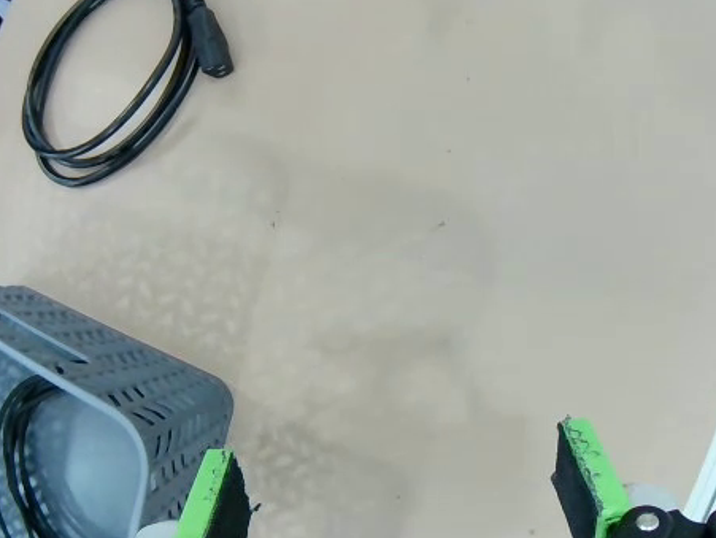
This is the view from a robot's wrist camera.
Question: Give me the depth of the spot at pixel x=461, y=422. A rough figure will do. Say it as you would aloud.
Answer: thirty-three centimetres

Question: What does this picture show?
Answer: It shows a mostly bare beige surface with a looped black cable at the top left, a grey perforated basket holding more black cable at the lower left, and green-and-black gripper fingers along the bottom edge.

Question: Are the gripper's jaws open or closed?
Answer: The gripper's jaws are open, with a wide gap between them.

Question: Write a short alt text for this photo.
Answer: Two green-and-black gripper fingers reach over a pale surface near a black cable and a grey plastic basket.

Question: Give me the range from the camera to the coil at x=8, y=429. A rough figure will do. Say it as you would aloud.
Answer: thirty-five centimetres

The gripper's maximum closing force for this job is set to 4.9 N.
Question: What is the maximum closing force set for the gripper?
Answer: 4.9 N

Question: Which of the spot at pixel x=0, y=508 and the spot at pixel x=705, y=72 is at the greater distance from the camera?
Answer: the spot at pixel x=0, y=508

